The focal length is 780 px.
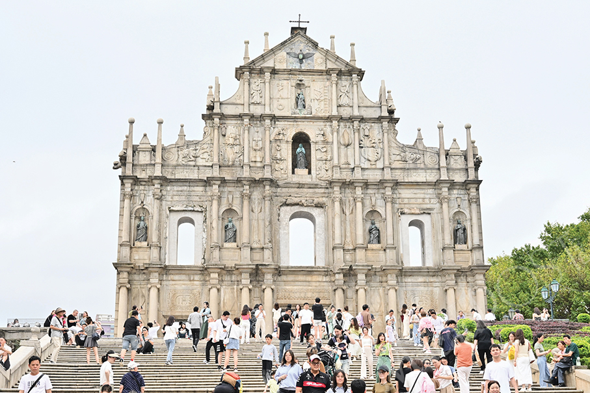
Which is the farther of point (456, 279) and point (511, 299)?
point (511, 299)

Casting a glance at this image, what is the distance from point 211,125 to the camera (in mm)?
39531

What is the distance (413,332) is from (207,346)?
9507 millimetres

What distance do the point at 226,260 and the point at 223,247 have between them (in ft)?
2.12

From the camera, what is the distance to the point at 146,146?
127 ft

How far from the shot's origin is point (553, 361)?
19.5m

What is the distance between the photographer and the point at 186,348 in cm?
2659

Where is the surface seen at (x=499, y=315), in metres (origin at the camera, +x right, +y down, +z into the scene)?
(14.61, 8.52, 55.81)

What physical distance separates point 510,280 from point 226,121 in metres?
27.1

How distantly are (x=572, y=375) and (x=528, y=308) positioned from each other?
3535cm

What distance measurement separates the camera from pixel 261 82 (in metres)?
40.3

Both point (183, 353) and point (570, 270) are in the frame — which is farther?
point (570, 270)

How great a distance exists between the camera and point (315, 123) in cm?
3984

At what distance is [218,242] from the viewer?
122 feet

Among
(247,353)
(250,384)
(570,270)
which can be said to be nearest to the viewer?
(250,384)

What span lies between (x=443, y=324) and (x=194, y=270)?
1508cm

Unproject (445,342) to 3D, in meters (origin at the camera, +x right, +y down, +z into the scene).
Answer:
(3.59, 3.48, 18.56)

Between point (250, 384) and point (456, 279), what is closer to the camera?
point (250, 384)

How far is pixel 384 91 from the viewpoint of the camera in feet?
132

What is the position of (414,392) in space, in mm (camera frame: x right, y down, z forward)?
(2065, 3396, 13531)

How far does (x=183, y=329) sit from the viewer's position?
1304 inches

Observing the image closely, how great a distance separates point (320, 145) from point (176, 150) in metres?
7.24

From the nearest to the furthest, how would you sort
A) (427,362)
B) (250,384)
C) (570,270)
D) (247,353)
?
(427,362)
(250,384)
(247,353)
(570,270)
